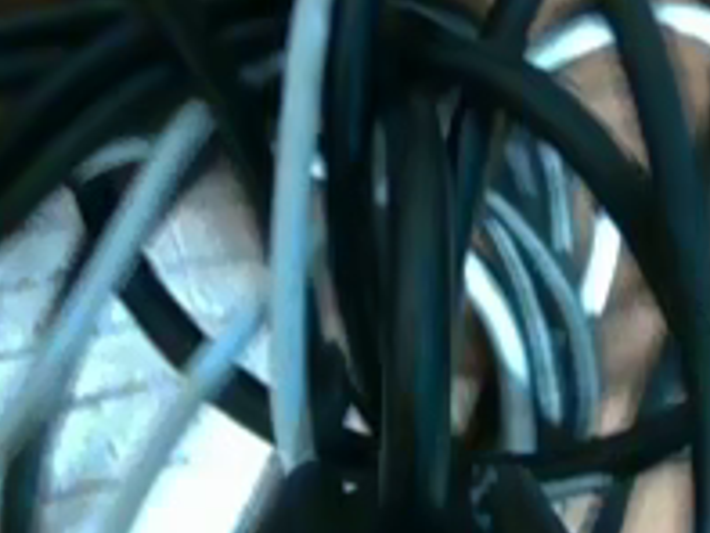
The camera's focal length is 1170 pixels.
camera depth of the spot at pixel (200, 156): 12 cm
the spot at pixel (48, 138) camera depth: 12 cm
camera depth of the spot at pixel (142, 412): 14 cm
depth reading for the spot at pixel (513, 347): 14 cm
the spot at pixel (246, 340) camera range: 14 cm
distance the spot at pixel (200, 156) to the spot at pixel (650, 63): 5 cm
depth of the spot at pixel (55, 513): 14 cm
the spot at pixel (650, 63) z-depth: 11 cm
